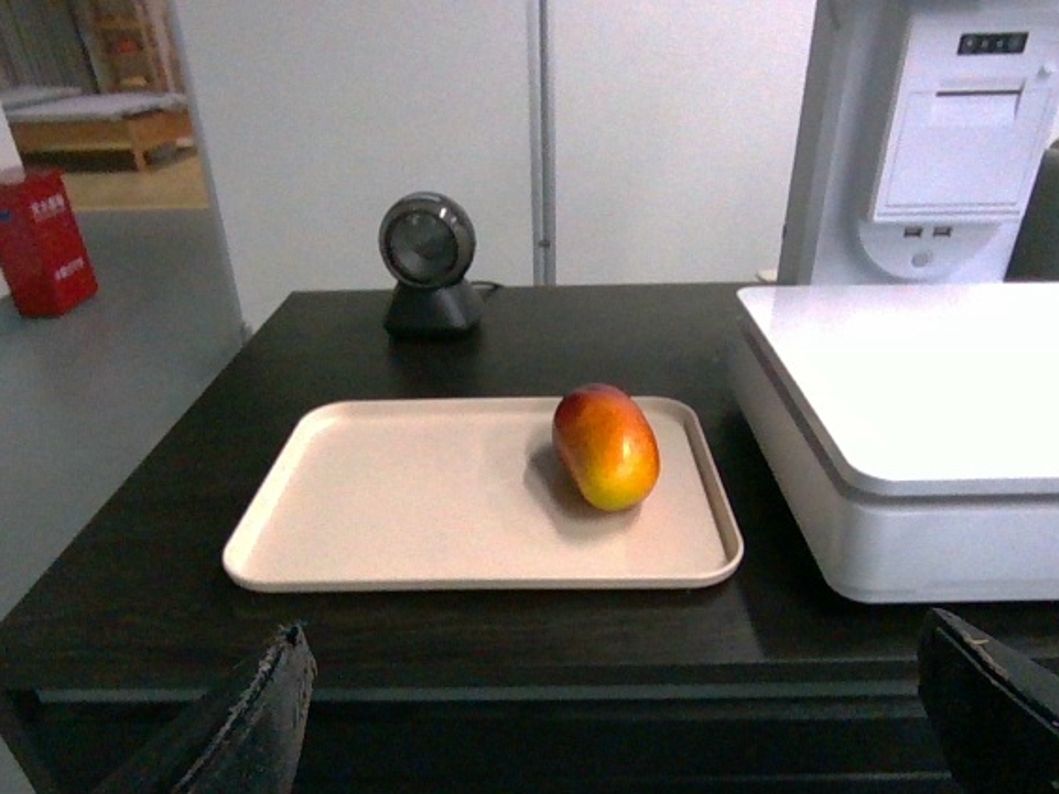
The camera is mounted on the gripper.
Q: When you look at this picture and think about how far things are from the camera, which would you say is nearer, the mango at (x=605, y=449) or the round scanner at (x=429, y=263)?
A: the mango
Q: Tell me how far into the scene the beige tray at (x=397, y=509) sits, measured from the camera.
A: 49.4 centimetres
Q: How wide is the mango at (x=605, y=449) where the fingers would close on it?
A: 6.1 centimetres
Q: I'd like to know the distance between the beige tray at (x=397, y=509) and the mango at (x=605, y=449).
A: 14.2 centimetres
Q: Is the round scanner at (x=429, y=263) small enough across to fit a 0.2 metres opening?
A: yes
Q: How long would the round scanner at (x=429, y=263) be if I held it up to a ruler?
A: 13.6 centimetres
